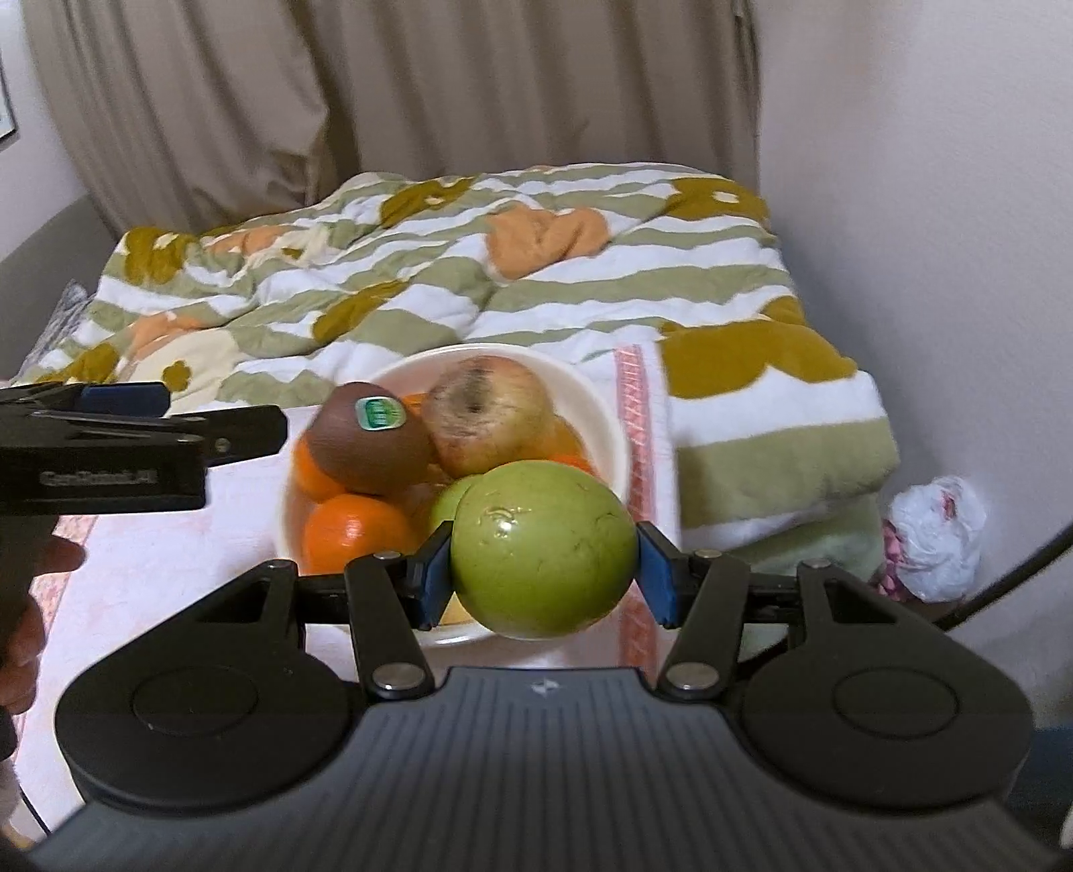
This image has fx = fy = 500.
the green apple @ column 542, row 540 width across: 4.6 cm
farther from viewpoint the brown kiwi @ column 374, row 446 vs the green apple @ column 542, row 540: The brown kiwi
